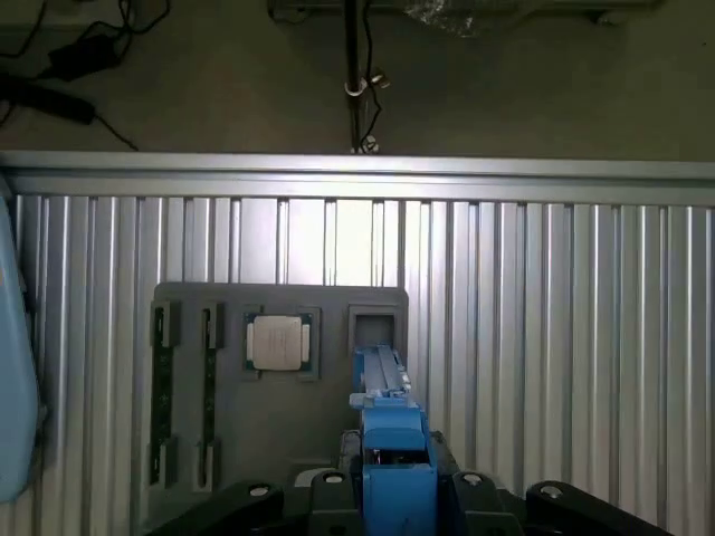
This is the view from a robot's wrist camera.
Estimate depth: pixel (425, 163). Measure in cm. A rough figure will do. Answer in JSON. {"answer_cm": 37}
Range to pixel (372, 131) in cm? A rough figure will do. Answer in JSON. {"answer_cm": 119}
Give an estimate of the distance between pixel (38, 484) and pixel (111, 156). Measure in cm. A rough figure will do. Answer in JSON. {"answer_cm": 28}
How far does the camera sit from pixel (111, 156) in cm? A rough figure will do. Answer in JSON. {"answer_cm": 36}
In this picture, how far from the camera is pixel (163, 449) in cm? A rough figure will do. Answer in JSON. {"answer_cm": 33}
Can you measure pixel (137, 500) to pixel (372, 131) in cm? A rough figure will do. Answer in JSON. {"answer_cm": 103}
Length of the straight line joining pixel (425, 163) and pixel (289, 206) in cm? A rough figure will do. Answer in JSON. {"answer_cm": 12}
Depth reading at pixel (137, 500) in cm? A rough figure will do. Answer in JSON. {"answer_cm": 35}
